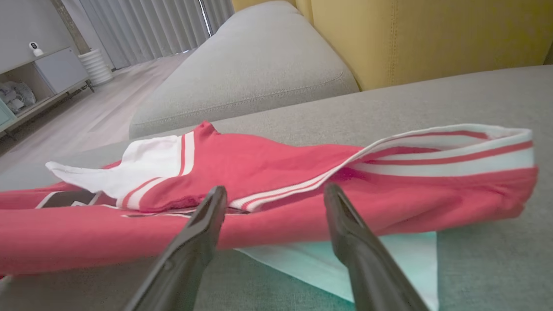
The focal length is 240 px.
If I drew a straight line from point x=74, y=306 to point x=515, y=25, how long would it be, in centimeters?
64.9 centimeters.
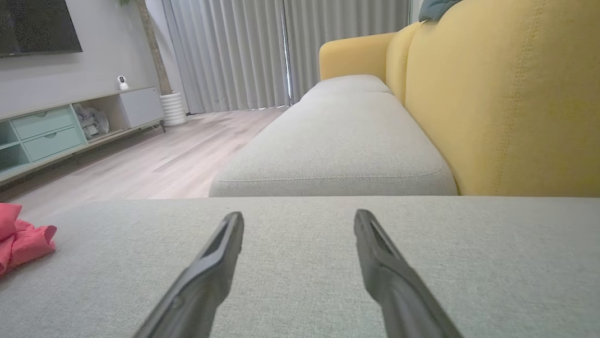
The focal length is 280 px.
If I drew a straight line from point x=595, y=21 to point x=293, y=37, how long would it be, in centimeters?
353.0 centimeters.
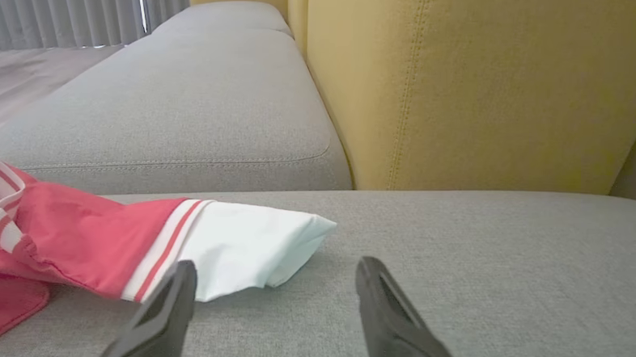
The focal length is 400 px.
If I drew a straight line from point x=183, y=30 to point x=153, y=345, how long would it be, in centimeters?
147.3 centimeters.
